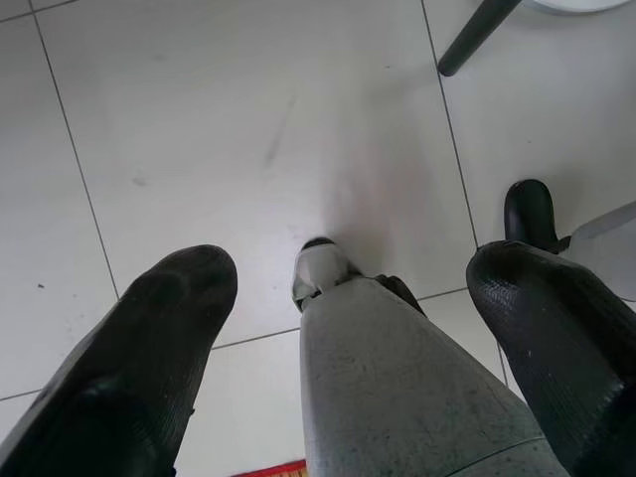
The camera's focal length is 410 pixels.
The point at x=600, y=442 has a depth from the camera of 6 centimeters.
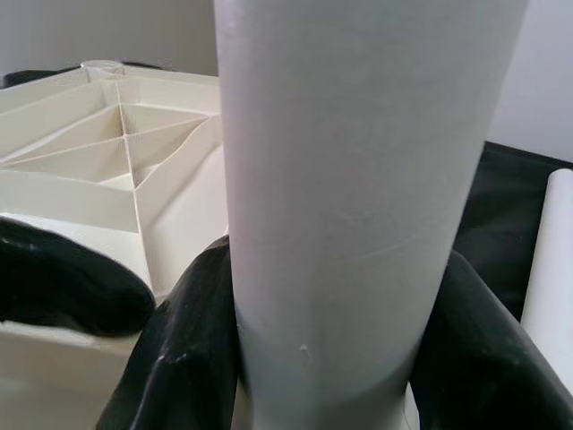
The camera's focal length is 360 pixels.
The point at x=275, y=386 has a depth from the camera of 6 centimeters.
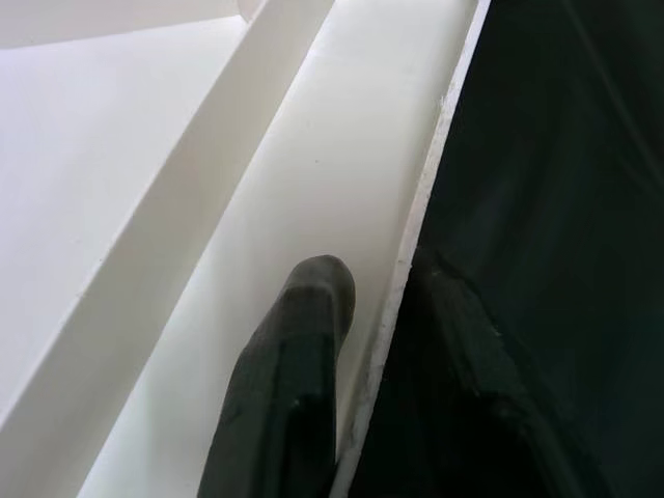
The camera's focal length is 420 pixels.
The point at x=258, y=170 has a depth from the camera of 15 centimeters.
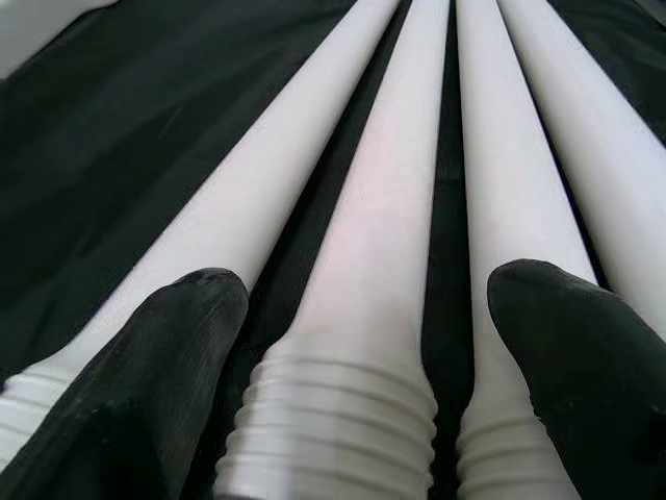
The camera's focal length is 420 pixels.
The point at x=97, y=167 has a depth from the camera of 22 centimeters.
